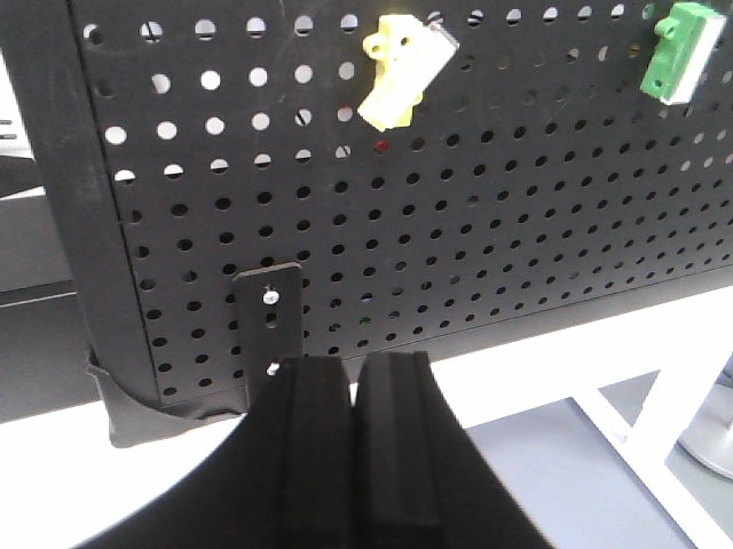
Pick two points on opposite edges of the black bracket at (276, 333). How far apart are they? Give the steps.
Physical size ≈ 2.9 cm
Opposite edges: (239, 337), (302, 331)
Size in the image = √((302 - 239)² + (337 - 331)²) = 63 px
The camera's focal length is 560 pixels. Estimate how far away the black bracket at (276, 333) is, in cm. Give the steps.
Distance from the camera = focal length · physical size / size in the image = 560 · 2.9 / 63 = 25.8 cm
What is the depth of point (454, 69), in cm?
21.8
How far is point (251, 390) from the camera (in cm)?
27.7
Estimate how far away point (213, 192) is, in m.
0.21
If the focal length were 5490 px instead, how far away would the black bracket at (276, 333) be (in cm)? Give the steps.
Distance from the camera = focal length · physical size / size in the image = 5490 · 2.9 / 63 = 252.7 cm
